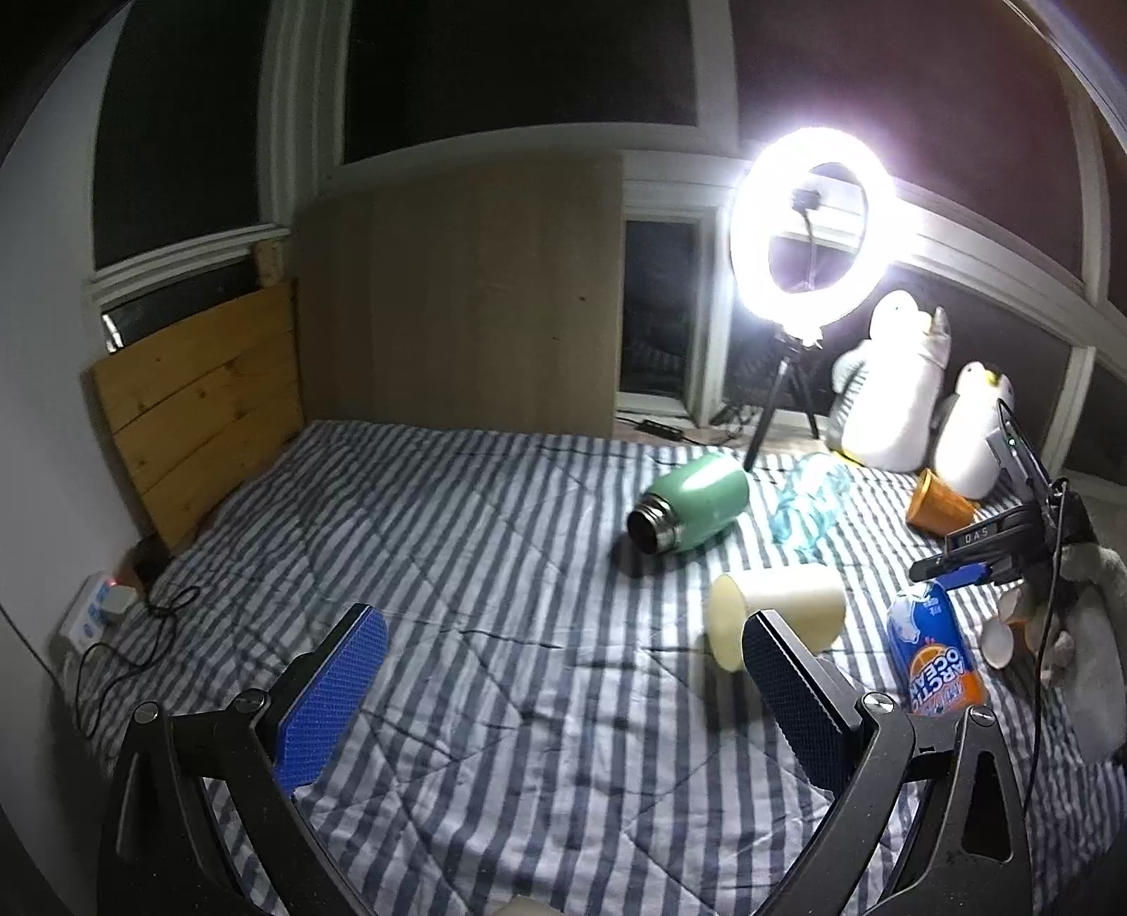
The real width of the green metal tumbler is roughly seven centimetres.
In camera coordinates, the green metal tumbler has a depth of thirty-eight centimetres.
As far as I can tell, the wooden headboard is forty-seven centimetres from the camera.
